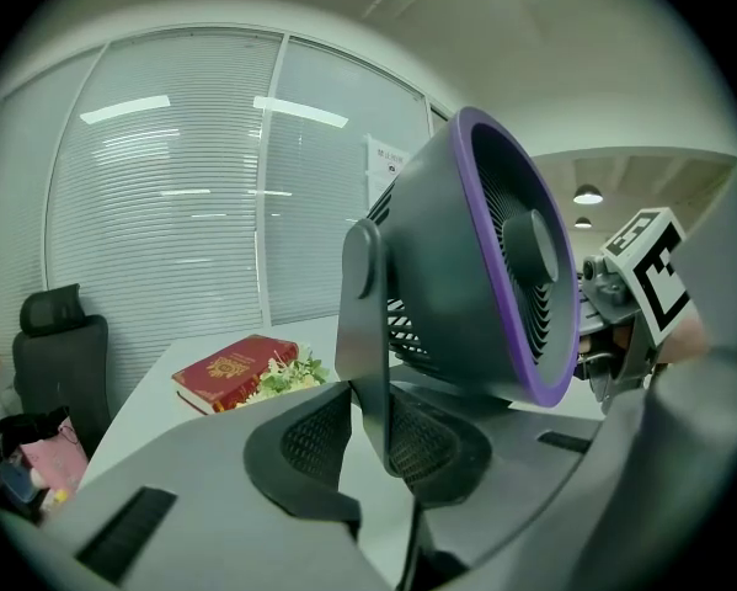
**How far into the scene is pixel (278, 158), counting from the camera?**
The camera is 65.7 cm from pixel (278, 158).

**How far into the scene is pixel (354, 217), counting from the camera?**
The camera is 91.0 cm from pixel (354, 217).

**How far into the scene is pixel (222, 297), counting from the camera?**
The camera is 62.8 cm from pixel (222, 297).

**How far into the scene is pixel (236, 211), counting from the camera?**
The camera is 60.9 cm from pixel (236, 211).

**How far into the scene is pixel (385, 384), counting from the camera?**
The camera is 8.2 cm from pixel (385, 384).

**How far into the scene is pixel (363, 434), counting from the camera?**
The camera is 26.1 cm from pixel (363, 434).

